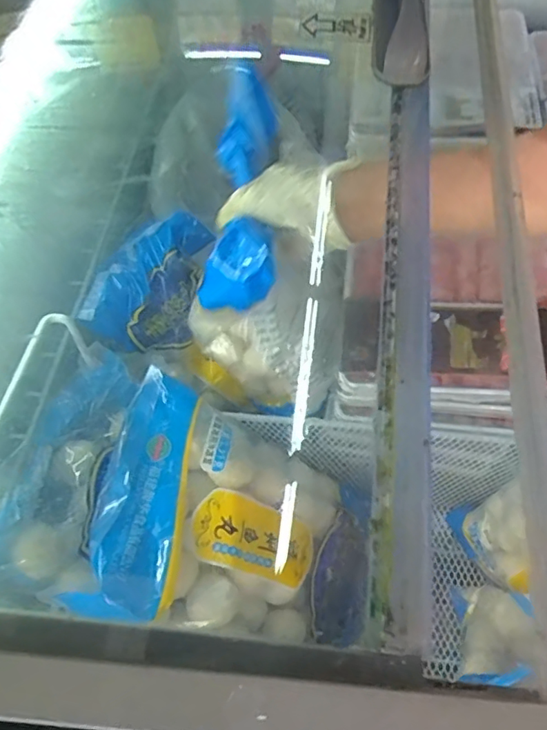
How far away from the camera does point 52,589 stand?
0.42m

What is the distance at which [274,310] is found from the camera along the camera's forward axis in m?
0.49

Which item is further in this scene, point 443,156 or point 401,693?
point 443,156

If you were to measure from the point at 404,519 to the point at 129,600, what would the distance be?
28.8 cm

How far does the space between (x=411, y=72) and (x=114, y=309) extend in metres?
0.35

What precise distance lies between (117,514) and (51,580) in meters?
0.07

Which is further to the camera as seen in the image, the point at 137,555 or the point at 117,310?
the point at 117,310

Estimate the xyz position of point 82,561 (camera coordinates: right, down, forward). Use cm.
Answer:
(-16.3, 16.9, 44.4)

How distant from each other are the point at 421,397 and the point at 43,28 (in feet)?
1.58

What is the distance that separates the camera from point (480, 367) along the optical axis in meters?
0.46

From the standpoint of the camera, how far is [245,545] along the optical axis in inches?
18.72

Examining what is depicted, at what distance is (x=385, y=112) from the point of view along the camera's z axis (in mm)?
631

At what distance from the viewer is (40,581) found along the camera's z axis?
1.365ft

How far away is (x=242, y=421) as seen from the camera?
1.879 ft

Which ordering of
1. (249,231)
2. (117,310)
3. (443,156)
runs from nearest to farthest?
(443,156) → (249,231) → (117,310)

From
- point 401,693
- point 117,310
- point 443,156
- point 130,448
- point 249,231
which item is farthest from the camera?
point 117,310

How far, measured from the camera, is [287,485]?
0.53m

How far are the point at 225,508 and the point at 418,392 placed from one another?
0.29 metres

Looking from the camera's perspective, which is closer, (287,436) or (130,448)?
(130,448)

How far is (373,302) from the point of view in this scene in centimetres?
51.6

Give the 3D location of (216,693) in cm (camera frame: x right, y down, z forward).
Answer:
(-2.1, 11.6, 17.6)

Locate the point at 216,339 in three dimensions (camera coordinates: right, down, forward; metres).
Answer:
(-0.055, -0.023, 0.528)

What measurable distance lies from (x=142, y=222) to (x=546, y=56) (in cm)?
56.8
